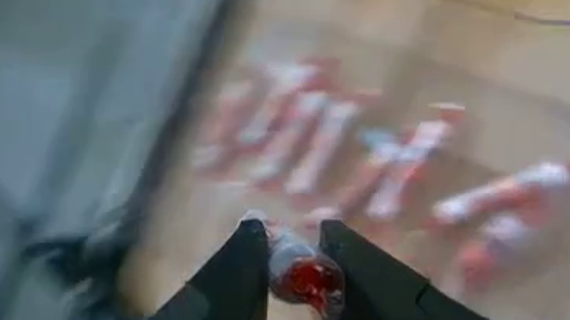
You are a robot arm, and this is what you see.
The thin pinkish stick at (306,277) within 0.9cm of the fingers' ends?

No

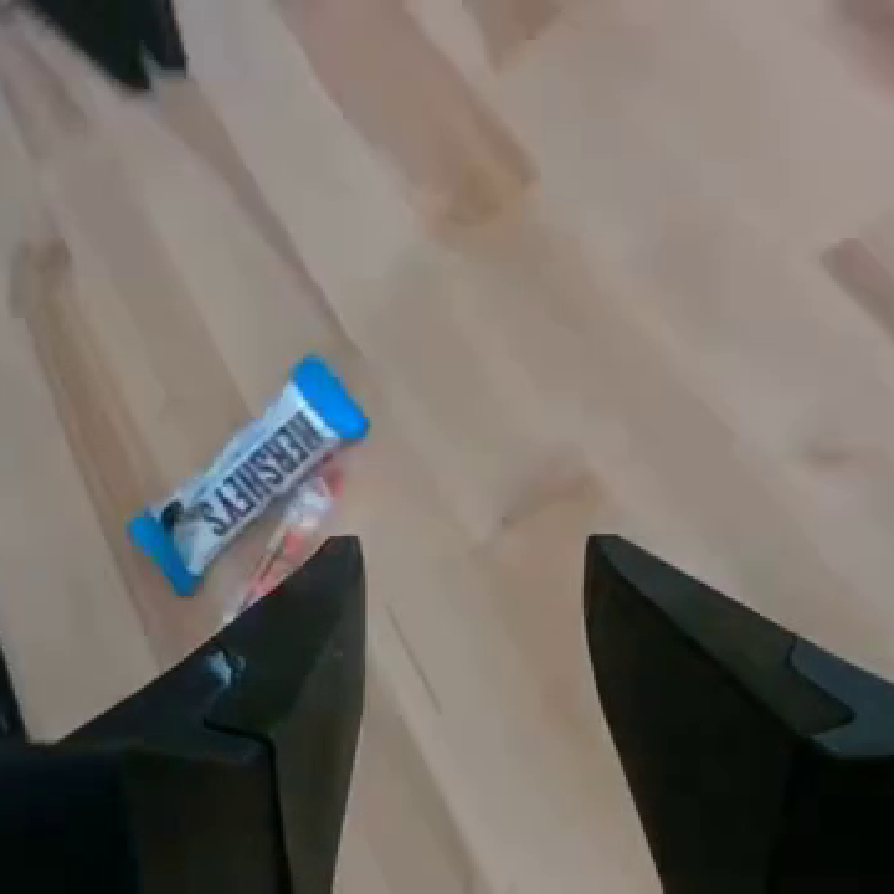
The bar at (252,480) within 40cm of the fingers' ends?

Yes

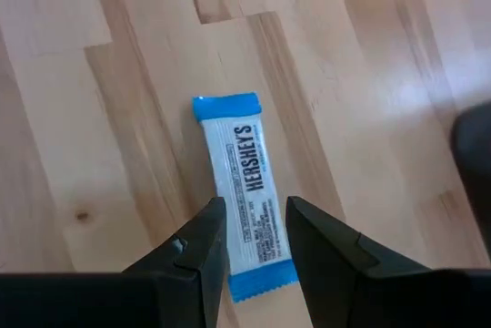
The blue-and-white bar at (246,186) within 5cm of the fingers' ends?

Yes

